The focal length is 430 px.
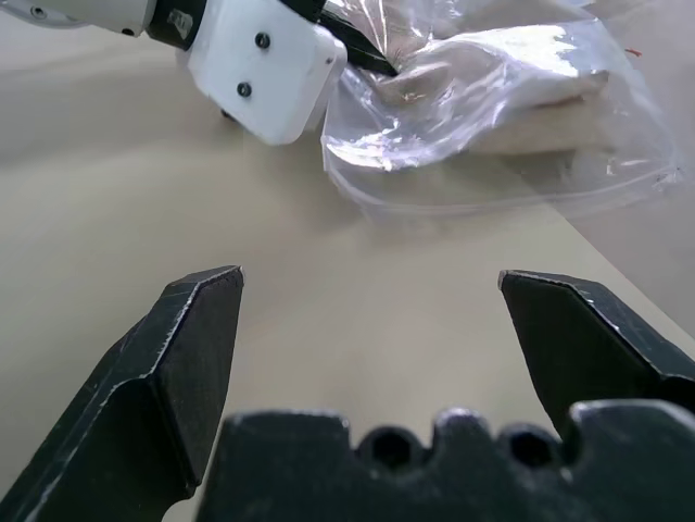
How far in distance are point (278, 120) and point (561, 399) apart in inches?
5.66

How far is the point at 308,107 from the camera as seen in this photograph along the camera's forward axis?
0.580 feet

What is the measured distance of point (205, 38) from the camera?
17.9 centimetres

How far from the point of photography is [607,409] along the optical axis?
0.05 metres

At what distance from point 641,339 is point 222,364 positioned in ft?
0.23

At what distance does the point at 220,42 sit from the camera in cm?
17.5

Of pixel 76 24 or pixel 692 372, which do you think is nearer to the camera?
pixel 692 372

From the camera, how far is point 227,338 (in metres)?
0.09

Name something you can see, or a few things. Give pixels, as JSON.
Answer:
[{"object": "cap", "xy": [543, 114]}]

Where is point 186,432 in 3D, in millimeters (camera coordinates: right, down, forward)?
(-23, 26, 64)

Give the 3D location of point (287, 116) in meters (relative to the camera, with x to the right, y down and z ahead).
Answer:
(-0.022, -0.058, 0.174)

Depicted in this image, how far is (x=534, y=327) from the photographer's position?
3.42 inches

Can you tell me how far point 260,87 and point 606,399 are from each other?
16.0 centimetres

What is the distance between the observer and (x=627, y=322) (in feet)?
0.22

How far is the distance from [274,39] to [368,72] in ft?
0.28

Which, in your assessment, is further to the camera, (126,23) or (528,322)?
(126,23)

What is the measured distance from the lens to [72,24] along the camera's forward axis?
20.8 cm
